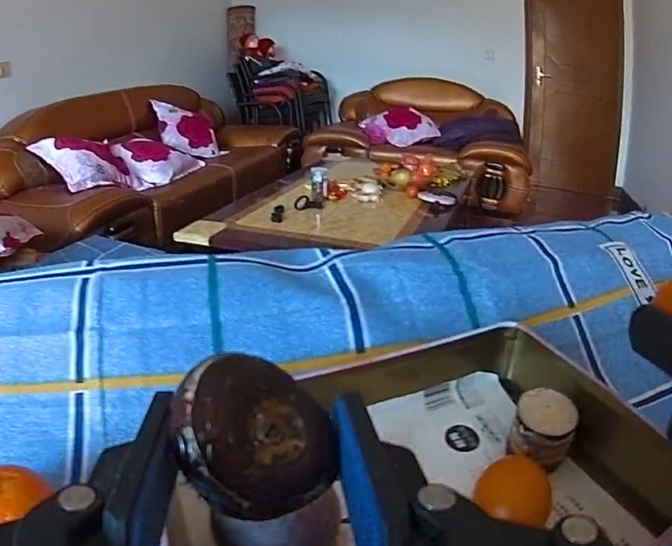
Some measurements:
By how much does the camera's distance to pixel (213, 135) exceed its distance to pixel (105, 148)?
2.9 feet

How much more distant than pixel (134, 118) is pixel (493, 142)?
1.5 feet

Pixel (468, 481) closer than 0.4 feet to the lens? Answer yes or no.
No

From where this photo was taken, how far away is pixel (41, 65)?
7.3 feet

Find the depth of pixel (660, 190).
9.9 feet

